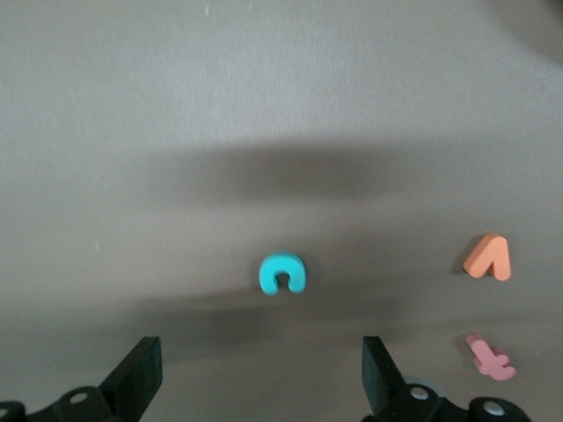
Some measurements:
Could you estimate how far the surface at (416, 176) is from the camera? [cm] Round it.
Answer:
17 cm
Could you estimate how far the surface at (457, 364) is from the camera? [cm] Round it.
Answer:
20 cm
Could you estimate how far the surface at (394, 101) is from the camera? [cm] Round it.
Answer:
17 cm
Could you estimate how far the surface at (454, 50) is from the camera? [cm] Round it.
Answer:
16 cm
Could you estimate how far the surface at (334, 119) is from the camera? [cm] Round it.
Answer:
17 cm
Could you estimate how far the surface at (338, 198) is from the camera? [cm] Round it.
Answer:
18 cm
